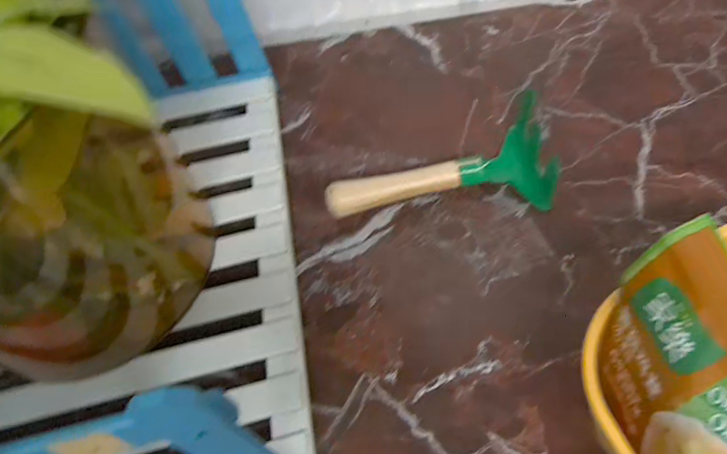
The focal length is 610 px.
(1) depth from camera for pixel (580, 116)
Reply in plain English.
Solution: Pixel (580, 116) sits 0.435 metres from the camera.
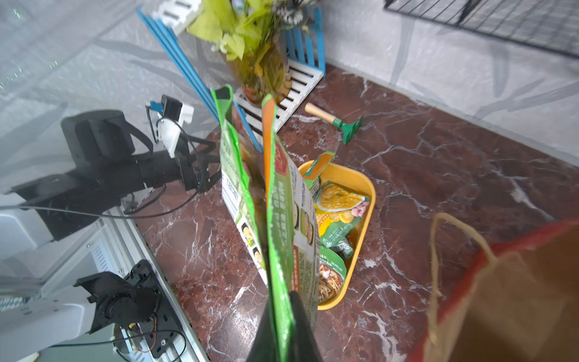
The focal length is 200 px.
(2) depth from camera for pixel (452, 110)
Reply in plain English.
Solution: Pixel (452, 110) sits 0.479 metres from the camera.
